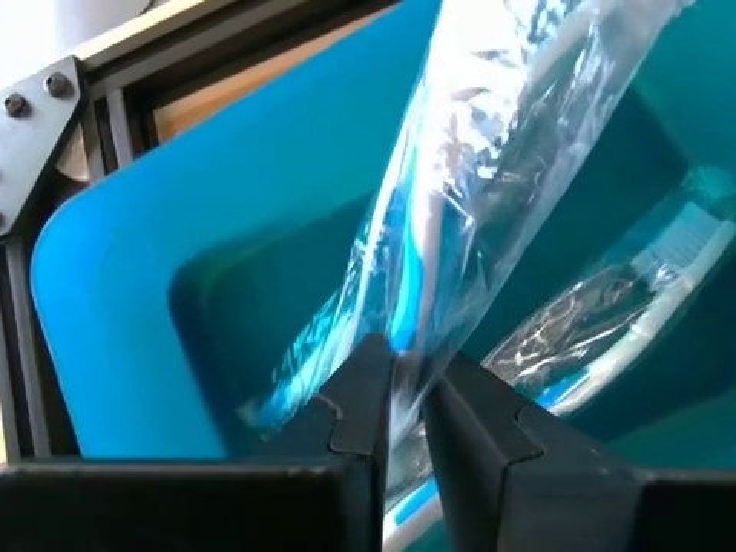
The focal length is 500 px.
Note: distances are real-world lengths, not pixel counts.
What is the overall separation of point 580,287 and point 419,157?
0.08m

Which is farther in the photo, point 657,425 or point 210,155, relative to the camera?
point 657,425

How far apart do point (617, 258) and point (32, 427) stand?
205mm

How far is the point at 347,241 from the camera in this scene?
17.0cm

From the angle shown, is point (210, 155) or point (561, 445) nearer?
point (561, 445)

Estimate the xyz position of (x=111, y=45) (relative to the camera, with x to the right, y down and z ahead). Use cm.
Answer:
(-9.7, -8.7, 18.5)

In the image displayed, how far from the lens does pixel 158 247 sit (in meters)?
0.14

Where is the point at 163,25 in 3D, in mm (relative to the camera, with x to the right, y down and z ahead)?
(-77, -94, 184)

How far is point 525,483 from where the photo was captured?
56 millimetres

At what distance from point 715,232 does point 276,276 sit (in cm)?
13.8

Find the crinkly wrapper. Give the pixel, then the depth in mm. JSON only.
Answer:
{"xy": [479, 200], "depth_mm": 101}

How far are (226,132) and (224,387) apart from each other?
0.09 meters

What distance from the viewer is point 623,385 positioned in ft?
0.49

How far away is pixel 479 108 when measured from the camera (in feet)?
0.32

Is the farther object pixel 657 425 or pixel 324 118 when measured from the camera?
pixel 657 425

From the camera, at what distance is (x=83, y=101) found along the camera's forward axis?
7.29 inches

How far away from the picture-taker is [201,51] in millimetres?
184

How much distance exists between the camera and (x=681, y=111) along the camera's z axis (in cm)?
15.5
